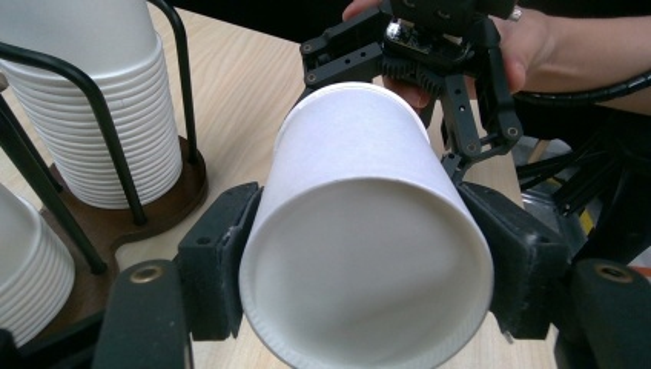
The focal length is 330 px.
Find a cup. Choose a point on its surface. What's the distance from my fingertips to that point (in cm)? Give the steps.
Where the fingertips would meet: at (354, 206), depth: about 11.4 cm
Cup: at (367, 265), depth: about 7.1 cm
Ahead = object depth - fingertip depth = 7.1 - 11.4 = -4.3 cm
Right of the fingertips: about -0.1 cm
Down from the fingertips: about 1.0 cm
Total distance = sqrt(ahead^2 + right^2 + down^2) = sqrt((-4.3)^2 + (-0.1)^2 + 1.0^2) = 4.4 cm
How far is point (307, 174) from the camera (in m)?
0.070
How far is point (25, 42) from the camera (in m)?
0.144
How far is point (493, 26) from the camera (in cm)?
18.2
